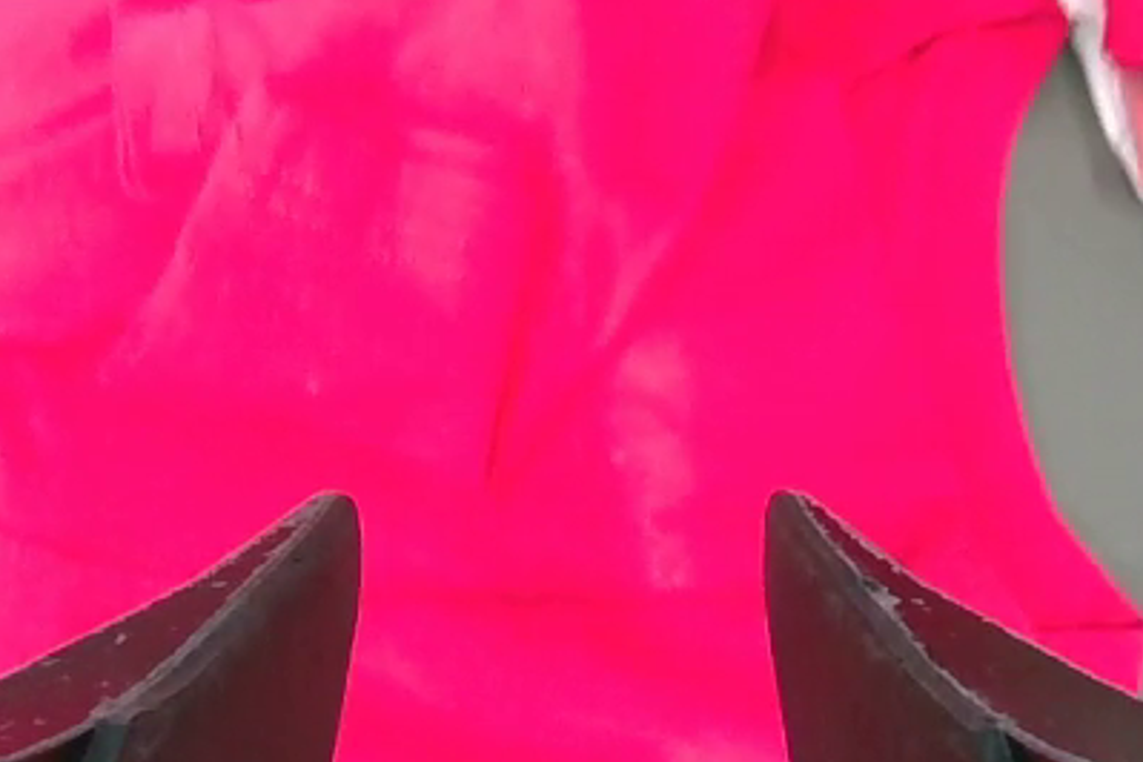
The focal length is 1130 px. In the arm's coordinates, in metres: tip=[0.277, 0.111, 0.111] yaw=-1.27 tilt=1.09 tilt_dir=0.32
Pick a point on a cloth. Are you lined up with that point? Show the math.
Cloth: pixel (562, 648)
Going straight down, the gripper lands at: (577, 556)
Gap right in the image ≈ -0.003 m
Gap up in the image ≈ -0.019 m
Image right, in the arm's axes = (cos(yaw), sin(yaw)) = (cos(-1.27), sin(-1.27)) = (0.296, -0.955)
Image up, in the arm's axes = (-sin(yaw), cos(yaw)) = (0.955, 0.296)
Move = gap right × image right + gap up × image up = -0.003 × (0.296, -0.955) + (-0.019) × (0.955, 0.296) = (-0.019, -0.003) m
Goal = tip + move = (0.277, 0.111) + (-0.019, -0.003) = (0.258, 0.108) m
Distance to move = √((-0.019)² + (-0.003)²) = 0.019 m
Lined up (within 0.02 m)? 0.019 < 0.02, so yes
